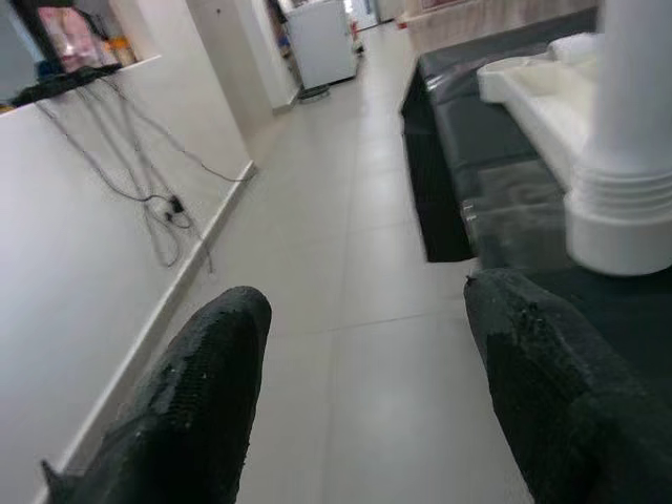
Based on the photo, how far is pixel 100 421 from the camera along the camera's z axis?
1142 mm

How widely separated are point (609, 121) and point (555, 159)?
132 mm

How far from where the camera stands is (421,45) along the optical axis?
4.058ft

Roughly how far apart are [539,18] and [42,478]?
1.720m

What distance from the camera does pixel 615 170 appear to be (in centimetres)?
22.4

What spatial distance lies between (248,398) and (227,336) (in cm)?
1.5

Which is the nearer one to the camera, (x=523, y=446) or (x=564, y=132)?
(x=523, y=446)

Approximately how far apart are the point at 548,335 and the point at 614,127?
20.0cm

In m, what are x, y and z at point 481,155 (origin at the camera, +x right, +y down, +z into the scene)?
(0.144, -0.098, 0.425)

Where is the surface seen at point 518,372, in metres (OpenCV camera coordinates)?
(0.031, 0.020, 0.072)

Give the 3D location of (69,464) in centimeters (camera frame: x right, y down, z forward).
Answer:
(-65.9, 52.0, 104.5)

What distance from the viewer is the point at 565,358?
0.063 metres

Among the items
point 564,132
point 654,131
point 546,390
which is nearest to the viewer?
point 546,390

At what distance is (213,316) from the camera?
8.1 cm

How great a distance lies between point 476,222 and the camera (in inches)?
13.43

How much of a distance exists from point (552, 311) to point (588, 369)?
1.3 cm

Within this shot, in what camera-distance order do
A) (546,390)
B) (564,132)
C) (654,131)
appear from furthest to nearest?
(564,132) > (654,131) > (546,390)

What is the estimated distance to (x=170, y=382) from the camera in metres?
0.066

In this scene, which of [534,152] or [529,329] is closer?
[529,329]

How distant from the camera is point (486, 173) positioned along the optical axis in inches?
15.61

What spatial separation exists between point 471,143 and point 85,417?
3.844 feet

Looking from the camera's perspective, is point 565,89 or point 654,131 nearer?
point 654,131

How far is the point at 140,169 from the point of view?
1.437 metres
